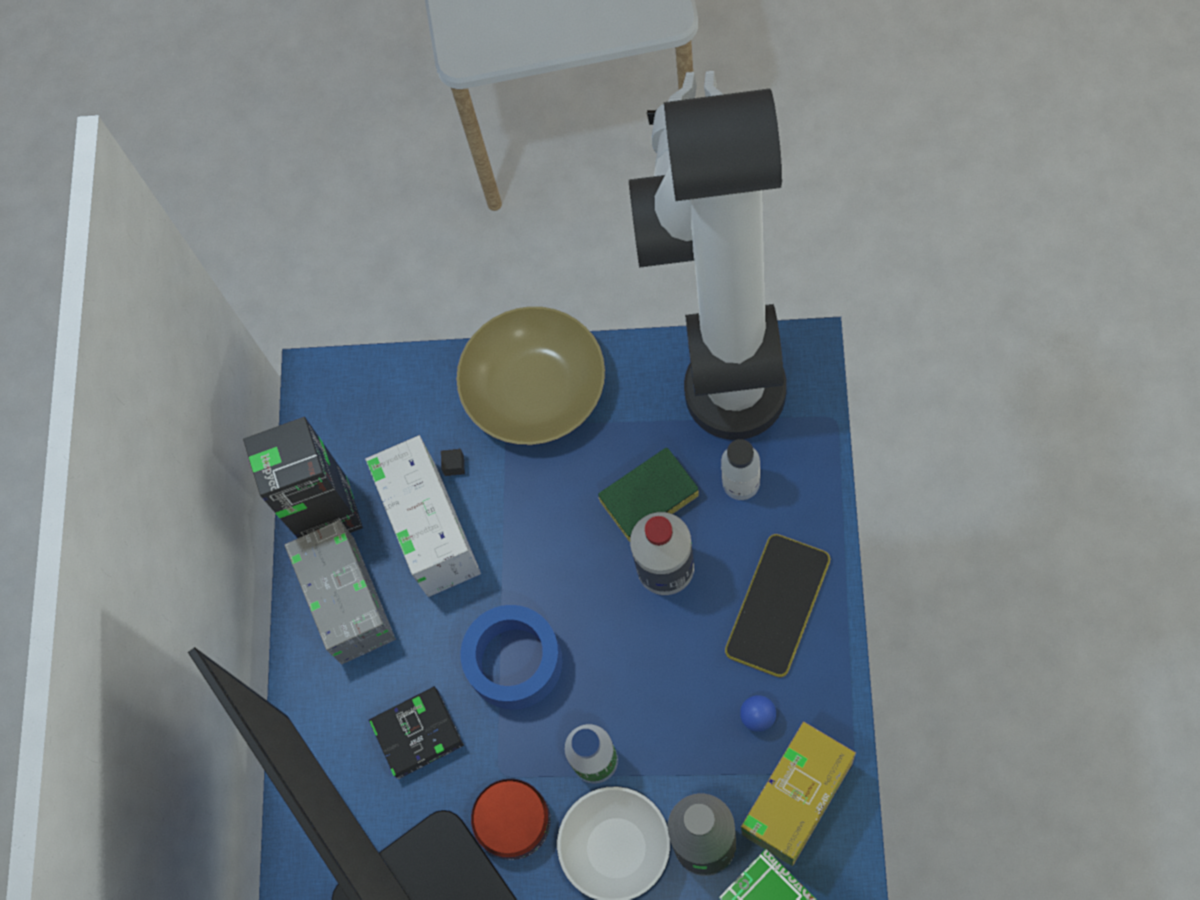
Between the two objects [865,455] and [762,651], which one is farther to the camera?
[865,455]

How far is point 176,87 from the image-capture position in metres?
3.370

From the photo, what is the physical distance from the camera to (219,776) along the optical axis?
187.2 centimetres

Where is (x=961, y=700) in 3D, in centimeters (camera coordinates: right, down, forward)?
(60.2, 41.7, 282.9)

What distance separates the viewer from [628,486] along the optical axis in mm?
1978

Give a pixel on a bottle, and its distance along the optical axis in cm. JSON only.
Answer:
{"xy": [662, 553], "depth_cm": 184.5}

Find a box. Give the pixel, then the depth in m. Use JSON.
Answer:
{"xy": [416, 732], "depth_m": 1.901}

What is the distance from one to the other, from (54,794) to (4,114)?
7.555 ft

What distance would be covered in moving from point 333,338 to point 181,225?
15.63 inches

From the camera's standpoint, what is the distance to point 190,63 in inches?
133.32

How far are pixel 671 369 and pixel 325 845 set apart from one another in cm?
81.3

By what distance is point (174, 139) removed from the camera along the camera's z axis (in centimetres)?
333.0

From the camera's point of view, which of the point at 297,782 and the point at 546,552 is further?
the point at 546,552

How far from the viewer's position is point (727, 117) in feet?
5.065

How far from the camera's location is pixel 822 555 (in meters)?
1.949

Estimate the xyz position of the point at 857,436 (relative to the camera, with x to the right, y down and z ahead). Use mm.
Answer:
(455, -24, 3001)

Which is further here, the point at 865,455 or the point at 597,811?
the point at 865,455

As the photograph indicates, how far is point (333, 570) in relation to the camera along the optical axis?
1924 millimetres

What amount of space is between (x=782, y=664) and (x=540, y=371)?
1.513 feet
